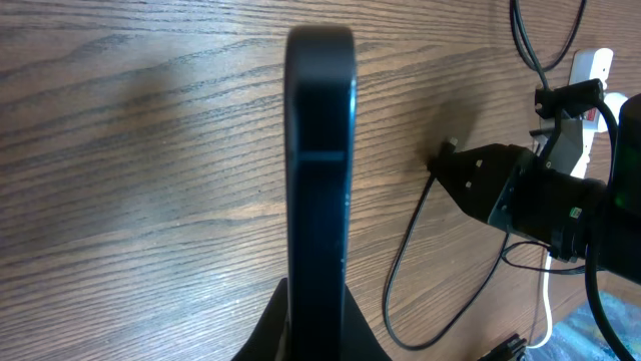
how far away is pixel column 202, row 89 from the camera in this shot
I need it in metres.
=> 0.216
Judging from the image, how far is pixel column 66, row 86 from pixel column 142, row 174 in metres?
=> 0.063
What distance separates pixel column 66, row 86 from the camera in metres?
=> 0.179
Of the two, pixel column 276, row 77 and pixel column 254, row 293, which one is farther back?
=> pixel column 254, row 293
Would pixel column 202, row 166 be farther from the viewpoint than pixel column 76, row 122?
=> Yes
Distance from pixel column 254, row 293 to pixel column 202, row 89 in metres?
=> 0.171
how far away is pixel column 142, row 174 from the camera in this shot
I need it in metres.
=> 0.211
